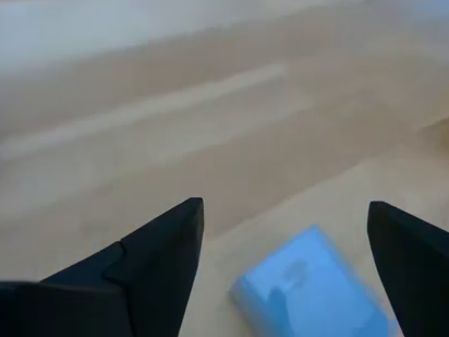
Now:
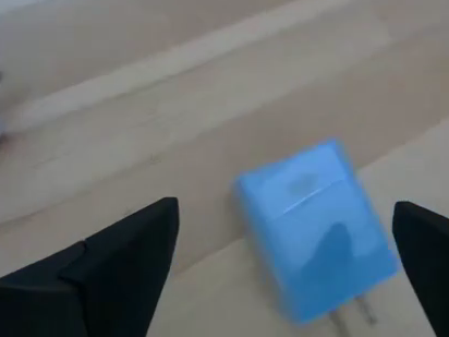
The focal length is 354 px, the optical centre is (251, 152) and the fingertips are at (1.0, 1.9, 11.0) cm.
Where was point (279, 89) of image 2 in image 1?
[221, 136]
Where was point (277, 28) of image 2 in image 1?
[221, 93]
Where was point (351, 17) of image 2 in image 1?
[282, 87]
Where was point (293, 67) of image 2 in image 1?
[234, 120]
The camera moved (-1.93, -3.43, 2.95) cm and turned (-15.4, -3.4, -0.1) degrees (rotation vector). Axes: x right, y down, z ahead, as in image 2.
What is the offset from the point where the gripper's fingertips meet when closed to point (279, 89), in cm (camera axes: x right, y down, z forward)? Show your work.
Match in image 1: (221, 136)
Lens distortion: small
With the camera's turn undone = (221, 136) rotated by (15.4, 3.4, 0.1) degrees = (241, 37)
Shift in y = 37 - 89 = -52 px
Pixels from centre = 37 - 152 = -115 px
Depth = (focal length · move down - pixels from centre · move ahead) / shift = (354 · (-3.43) - (-115) · 2.95) / (-52) = (-1214.22 - (-339.25)) / (-52) = -874.97 / (-52) = 16.8 cm
Right of the camera = (x - centre x) · depth / focal length = (279 - 251) · 16.8 / 354 = 1.3 cm
Down from the camera = (y - centre y) · depth / focal length = (89 - 152) · 16.8 / 354 = -3.0 cm
Offset = (right, down, depth) - fingertips = (1.3, -3.0, 16.8) - (1.0, 1.9, 11.0) = (0.3, -4.9, 5.8) cm
Between the fingers? no
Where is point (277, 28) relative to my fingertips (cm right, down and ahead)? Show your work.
Match in image 1: (221, 93)
Lens distortion: small
With the camera's turn undone = (221, 93) rotated by (15.4, 3.4, 0.1) degrees = (241, -12)
Shift in y = -12 - 28 = -40 px
Pixels from centre = -12 - 152 = -164 px
Depth = (focal length · move down - pixels from centre · move ahead) / shift = (354 · (-3.43) - (-164) · 2.95) / (-40) = (-1214.22 - (-483.8)) / (-40) = -730.42 / (-40) = 18.3 cm
Right of the camera = (x - centre x) · depth / focal length = (277 - 251) · 18.3 / 354 = 1.3 cm
Down from the camera = (y - centre y) · depth / focal length = (28 - 152) · 18.3 / 354 = -6.4 cm
Offset = (right, down, depth) - fingertips = (1.3, -6.4, 18.3) - (1.0, 1.9, 11.0) = (0.3, -8.3, 7.3) cm
Between the fingers? no
